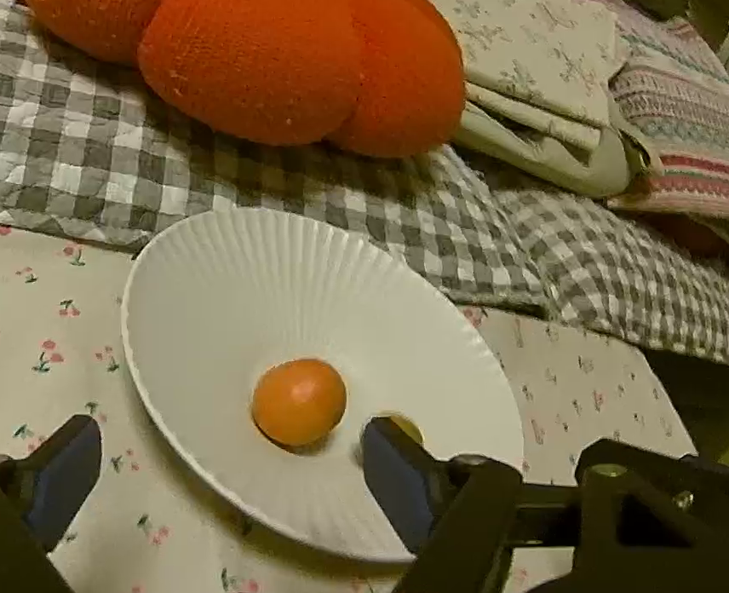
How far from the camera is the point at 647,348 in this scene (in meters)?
0.60

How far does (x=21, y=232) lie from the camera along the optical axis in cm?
29.4

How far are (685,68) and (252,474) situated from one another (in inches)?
29.68

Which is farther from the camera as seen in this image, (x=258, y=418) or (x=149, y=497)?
(x=258, y=418)

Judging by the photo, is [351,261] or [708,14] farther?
[708,14]

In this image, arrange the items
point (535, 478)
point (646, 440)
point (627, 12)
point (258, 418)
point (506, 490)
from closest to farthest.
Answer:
point (506, 490), point (258, 418), point (535, 478), point (646, 440), point (627, 12)

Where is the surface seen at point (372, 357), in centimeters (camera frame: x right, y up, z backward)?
(0.5, -3.4, -35.7)

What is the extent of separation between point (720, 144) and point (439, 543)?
771 millimetres

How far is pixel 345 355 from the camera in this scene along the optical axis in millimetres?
353

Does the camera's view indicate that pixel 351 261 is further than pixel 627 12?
No

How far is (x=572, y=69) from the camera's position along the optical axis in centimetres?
62.6

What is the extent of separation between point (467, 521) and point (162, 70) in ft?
0.97

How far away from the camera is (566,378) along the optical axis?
46.1cm

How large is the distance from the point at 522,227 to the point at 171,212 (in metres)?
0.38

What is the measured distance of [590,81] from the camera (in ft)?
2.04

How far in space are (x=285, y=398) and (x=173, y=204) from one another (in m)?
0.13

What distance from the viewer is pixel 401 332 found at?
368mm

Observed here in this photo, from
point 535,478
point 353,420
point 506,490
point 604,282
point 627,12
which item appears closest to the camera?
point 506,490

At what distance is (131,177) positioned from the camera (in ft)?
1.07

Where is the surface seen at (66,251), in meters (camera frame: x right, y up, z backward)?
(-0.156, 0.023, -0.308)

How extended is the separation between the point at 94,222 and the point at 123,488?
0.492 feet

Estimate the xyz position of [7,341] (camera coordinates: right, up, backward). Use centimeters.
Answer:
(-15.7, -2.1, -24.9)

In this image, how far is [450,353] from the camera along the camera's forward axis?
365 millimetres
